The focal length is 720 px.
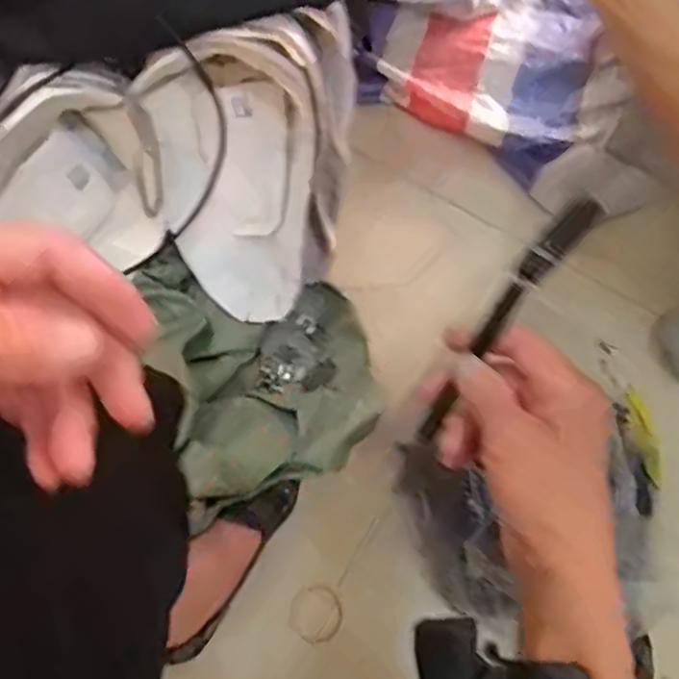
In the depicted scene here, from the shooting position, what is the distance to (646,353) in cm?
79.1

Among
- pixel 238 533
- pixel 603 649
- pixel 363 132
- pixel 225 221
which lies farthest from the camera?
pixel 363 132

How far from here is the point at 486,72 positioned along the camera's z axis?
83.8cm

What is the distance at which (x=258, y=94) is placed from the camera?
68.9 cm

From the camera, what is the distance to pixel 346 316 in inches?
29.87

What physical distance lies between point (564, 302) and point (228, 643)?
0.530 m

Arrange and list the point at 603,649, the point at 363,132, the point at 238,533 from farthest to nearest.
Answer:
1. the point at 363,132
2. the point at 238,533
3. the point at 603,649

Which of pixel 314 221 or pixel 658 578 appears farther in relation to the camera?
pixel 314 221

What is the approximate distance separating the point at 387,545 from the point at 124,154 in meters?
0.464

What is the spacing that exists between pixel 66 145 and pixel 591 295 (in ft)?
1.941

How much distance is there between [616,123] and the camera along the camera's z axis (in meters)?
0.813

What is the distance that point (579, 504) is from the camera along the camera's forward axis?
0.297 m

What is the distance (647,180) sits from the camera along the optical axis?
0.782 m

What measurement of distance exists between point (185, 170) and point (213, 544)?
0.367 m

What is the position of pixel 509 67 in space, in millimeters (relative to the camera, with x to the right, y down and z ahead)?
(198, -318, 839)

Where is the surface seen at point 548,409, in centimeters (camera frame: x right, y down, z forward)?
(9.5, 3.2, 32.5)

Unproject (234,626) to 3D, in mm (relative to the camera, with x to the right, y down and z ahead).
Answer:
(-101, 275, 687)

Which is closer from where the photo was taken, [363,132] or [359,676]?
[359,676]

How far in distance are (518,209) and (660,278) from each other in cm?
17.3

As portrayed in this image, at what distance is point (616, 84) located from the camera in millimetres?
829

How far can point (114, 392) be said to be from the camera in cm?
23.0

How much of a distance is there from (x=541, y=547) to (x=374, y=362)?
1.440 ft

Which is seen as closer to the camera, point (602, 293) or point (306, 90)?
point (306, 90)
